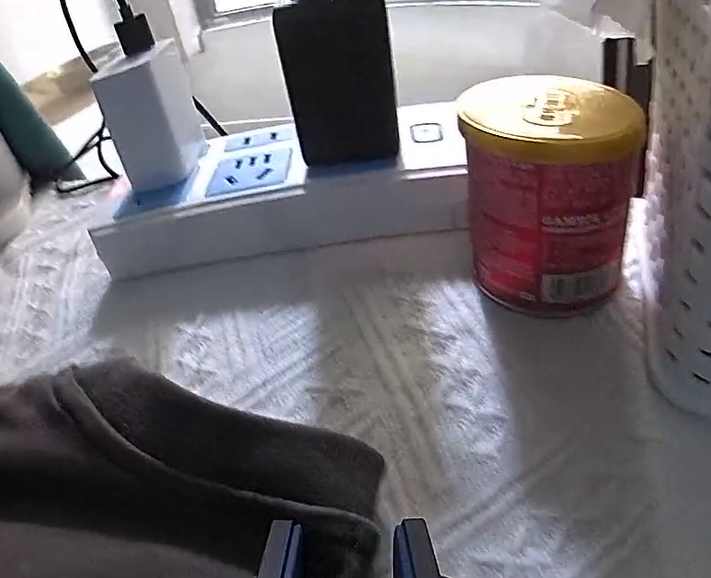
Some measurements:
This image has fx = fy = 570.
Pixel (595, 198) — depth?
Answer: 14.3 cm
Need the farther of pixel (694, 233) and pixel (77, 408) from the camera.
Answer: pixel (77, 408)
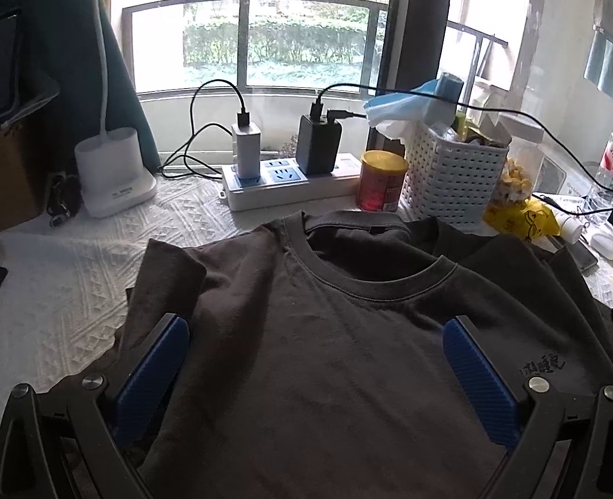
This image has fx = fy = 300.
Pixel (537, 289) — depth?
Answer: 23.5 cm
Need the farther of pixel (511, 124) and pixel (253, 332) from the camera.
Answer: pixel (511, 124)
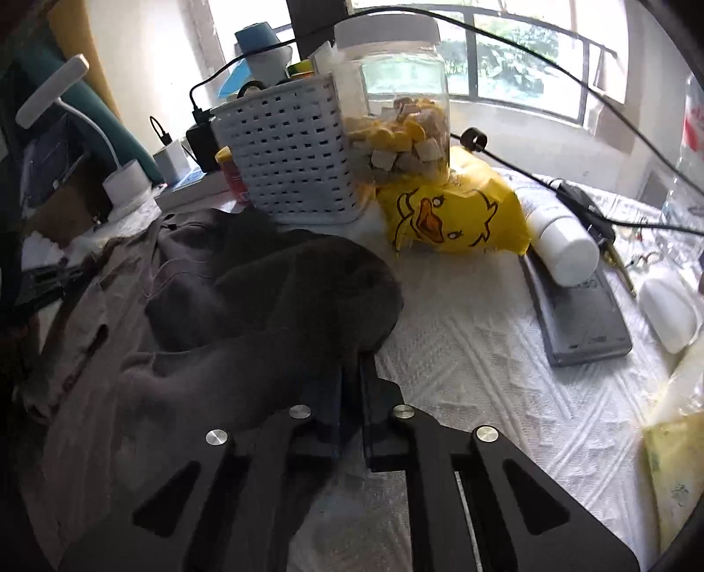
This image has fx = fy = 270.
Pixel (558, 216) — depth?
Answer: 11.4 cm
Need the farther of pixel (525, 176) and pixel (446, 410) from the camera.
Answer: pixel (525, 176)
